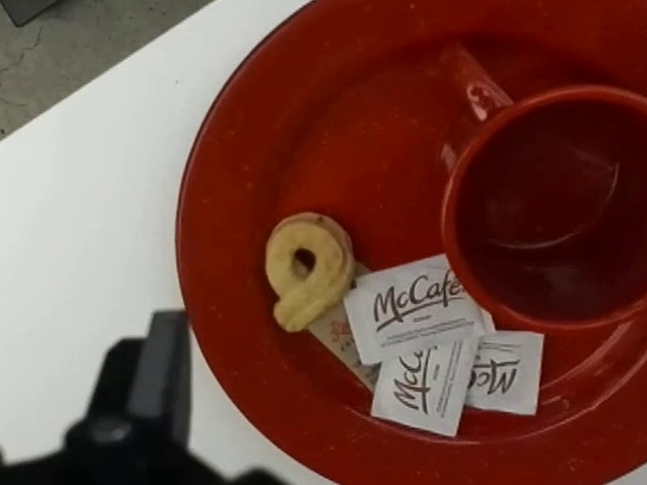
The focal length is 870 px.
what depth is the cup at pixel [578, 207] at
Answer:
41.3 centimetres
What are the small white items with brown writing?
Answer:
McCafé packets
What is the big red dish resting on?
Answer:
a plain white surface
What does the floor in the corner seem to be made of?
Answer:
concrete
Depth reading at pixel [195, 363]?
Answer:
45.3 centimetres
